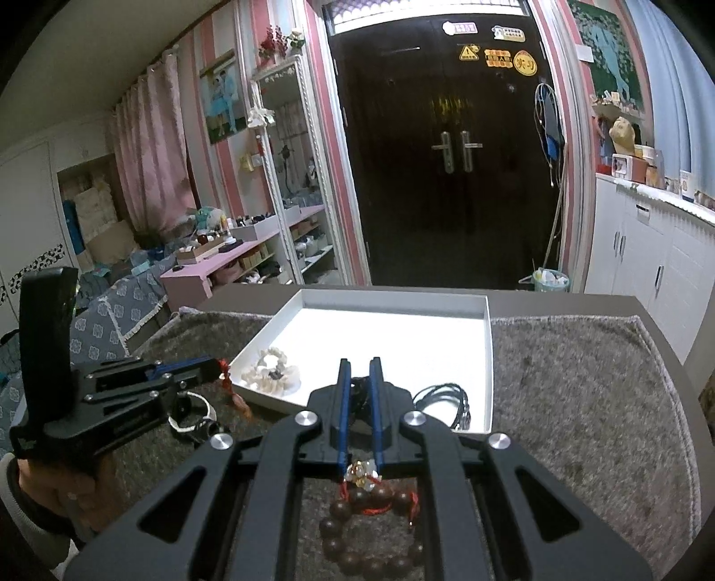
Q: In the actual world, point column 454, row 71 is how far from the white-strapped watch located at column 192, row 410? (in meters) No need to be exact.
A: 2.0 m.
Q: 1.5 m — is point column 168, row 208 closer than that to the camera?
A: No.
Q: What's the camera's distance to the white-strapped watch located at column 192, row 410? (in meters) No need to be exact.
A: 0.3 m.
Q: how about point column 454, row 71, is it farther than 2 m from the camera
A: No.
